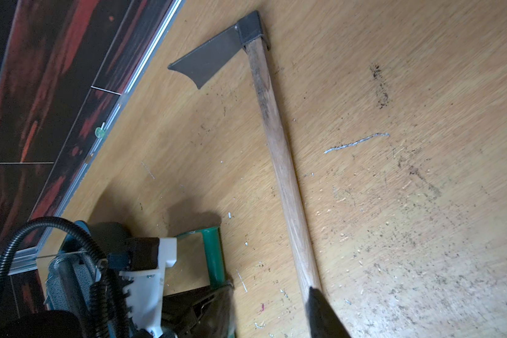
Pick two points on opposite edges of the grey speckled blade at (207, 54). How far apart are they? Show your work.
True size ≈ 4.1 cm
Edge pixels: (201, 44), (217, 71)
Size in the image = sqrt((217 - 201)^2 + (71 - 44)^2) = 31 px
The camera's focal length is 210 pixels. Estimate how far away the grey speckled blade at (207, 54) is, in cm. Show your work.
Depth = focal length * true size / size in the image = 210 * 4.1 / 31 = 27.8 cm
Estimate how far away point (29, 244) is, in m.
0.67
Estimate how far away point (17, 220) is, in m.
0.56
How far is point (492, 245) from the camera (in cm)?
17.2
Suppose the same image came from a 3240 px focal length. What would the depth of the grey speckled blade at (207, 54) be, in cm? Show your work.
Depth = focal length * true size / size in the image = 3240 * 4.1 / 31 = 428.5 cm
